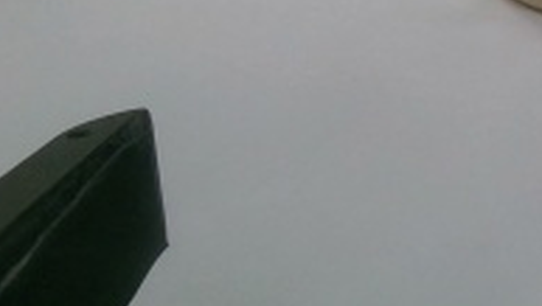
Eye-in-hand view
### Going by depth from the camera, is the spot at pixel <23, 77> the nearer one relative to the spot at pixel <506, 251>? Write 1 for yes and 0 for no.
0

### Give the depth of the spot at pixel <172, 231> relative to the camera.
I'd estimate 0.239 meters.

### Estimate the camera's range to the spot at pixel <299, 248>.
About 0.232 meters from the camera.

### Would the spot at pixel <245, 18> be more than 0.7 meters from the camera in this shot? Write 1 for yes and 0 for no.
0

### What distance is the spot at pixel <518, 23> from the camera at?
0.378 meters from the camera.

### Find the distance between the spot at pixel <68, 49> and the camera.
About 0.346 meters from the camera.

